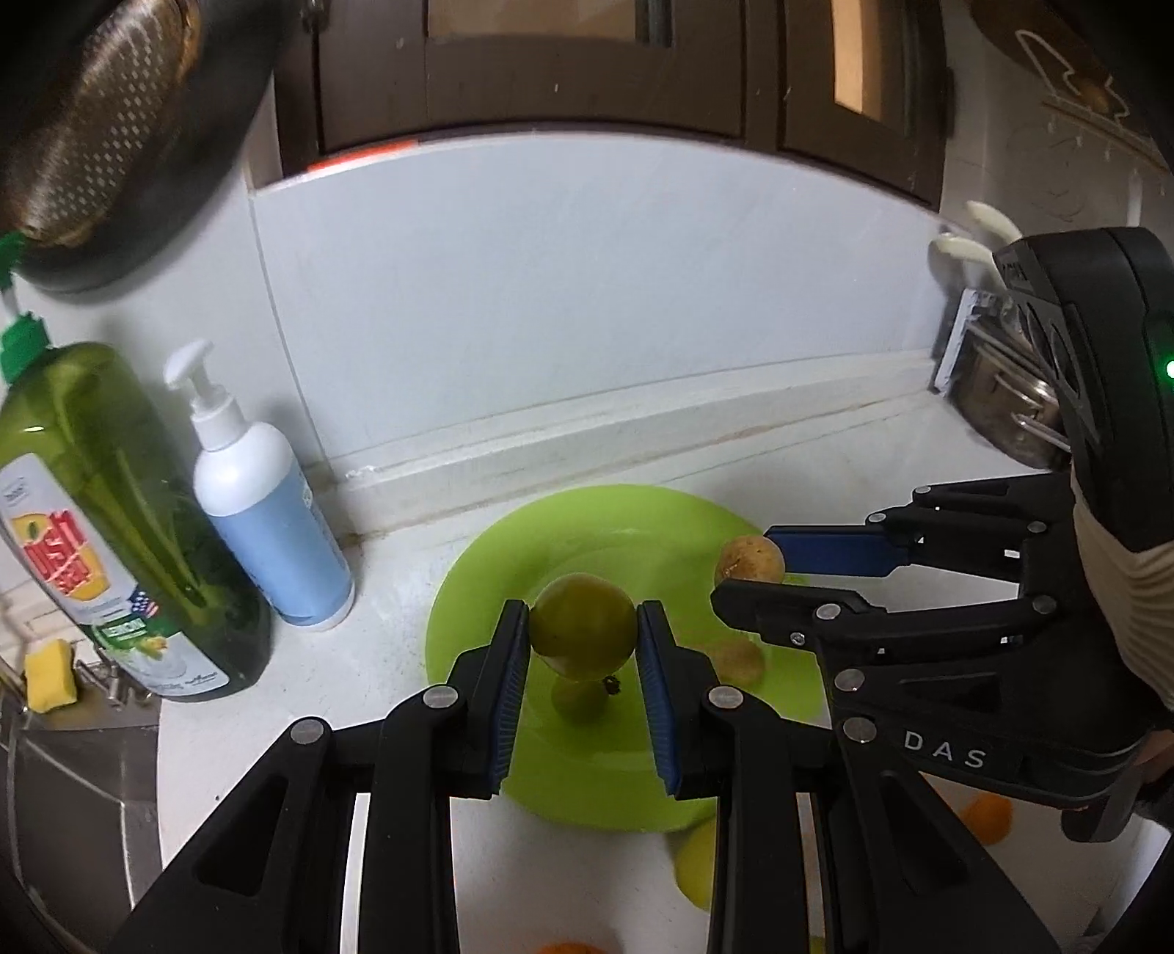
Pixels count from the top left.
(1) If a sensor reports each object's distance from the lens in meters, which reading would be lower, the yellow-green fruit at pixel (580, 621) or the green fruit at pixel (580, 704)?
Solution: The yellow-green fruit
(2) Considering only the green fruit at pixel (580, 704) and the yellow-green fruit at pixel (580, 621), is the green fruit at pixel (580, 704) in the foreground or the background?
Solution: The background
